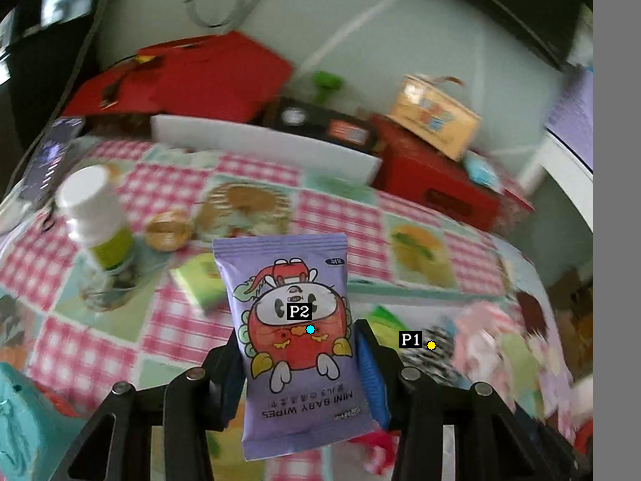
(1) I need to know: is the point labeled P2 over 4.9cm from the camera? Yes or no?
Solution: Yes
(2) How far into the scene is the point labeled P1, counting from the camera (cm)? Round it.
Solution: Roughly 19cm.
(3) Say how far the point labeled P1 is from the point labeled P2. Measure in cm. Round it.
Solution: roughly 15cm
